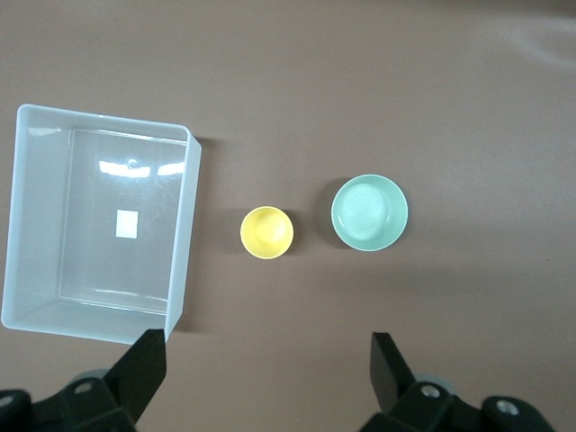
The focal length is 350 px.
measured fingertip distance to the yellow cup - 0.427 metres
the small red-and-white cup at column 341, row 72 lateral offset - small red-and-white cup not visible
